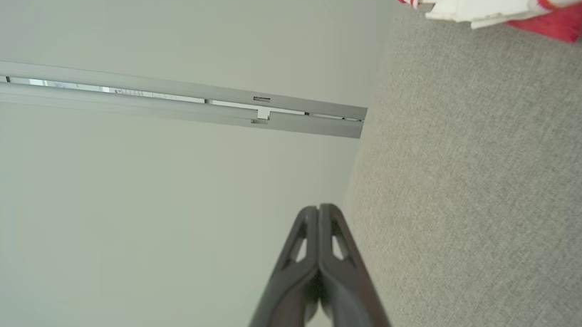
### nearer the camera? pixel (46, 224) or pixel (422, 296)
pixel (422, 296)

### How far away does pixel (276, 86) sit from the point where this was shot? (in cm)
73.3 cm

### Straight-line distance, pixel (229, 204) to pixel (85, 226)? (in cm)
33.3 cm

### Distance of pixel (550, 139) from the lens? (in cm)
15.4 cm

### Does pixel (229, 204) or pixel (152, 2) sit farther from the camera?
pixel (229, 204)

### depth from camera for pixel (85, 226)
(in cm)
82.4 cm

